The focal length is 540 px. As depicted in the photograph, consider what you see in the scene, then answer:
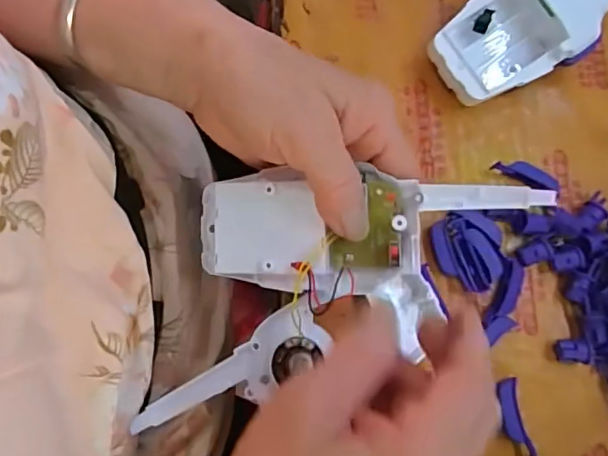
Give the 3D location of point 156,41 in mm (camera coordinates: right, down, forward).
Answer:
(-67, -85, 240)

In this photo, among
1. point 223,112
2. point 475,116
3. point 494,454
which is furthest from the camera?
point 475,116

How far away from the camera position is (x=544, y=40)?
1.086 ft

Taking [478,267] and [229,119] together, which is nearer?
[229,119]

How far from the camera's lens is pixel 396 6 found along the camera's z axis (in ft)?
1.150

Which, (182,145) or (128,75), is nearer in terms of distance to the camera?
(128,75)

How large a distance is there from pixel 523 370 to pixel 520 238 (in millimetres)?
77

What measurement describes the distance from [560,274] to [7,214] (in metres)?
0.295

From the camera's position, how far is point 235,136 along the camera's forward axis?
249 mm

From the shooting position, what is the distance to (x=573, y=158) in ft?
1.146

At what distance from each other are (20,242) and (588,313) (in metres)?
0.295

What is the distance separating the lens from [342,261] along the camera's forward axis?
27.0cm

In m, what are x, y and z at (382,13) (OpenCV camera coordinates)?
(0.051, -0.139, 0.349)

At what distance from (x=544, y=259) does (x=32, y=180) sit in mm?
270

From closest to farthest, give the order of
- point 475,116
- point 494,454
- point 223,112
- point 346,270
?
point 223,112, point 346,270, point 494,454, point 475,116

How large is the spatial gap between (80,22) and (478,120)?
234 millimetres

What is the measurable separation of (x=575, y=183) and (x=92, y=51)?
0.952 feet

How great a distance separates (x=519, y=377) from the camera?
0.315 meters

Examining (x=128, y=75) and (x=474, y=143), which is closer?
(x=128, y=75)

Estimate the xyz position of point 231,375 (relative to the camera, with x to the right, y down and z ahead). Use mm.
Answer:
(-36, 73, 269)

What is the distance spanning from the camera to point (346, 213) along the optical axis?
0.248 m

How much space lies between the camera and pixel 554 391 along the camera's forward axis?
31.8 cm

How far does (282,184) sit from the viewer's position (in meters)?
0.265
